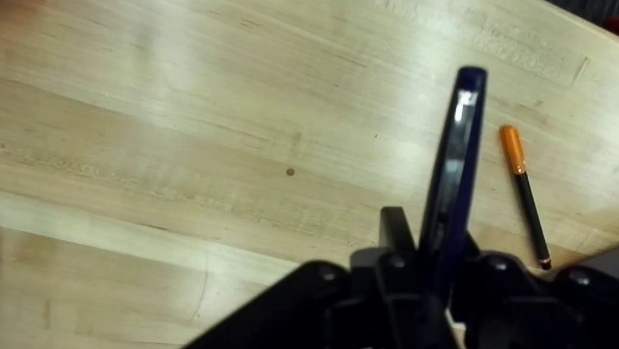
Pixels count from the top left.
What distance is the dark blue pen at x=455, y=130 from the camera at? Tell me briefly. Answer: I'd say 122 mm.
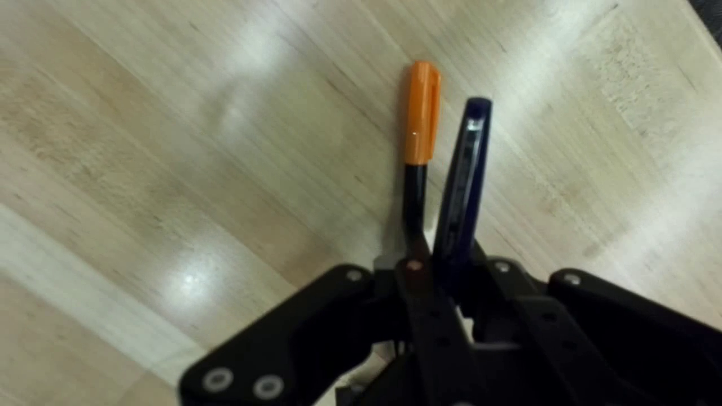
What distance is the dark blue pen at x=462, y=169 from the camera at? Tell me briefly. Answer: I'd say 126 mm.
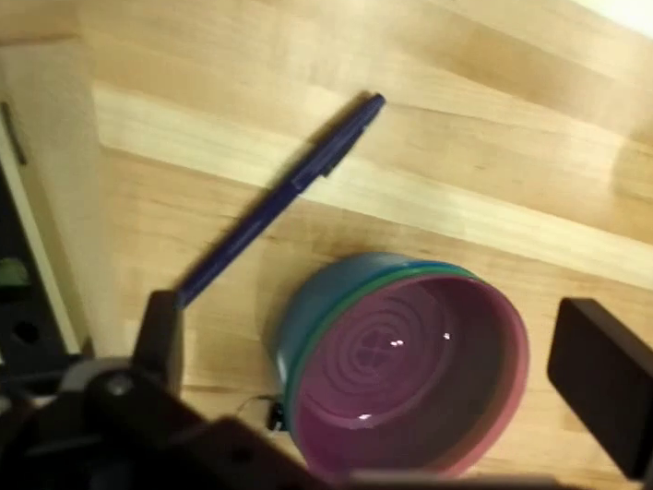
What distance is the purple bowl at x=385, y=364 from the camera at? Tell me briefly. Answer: I'd say 372 mm.
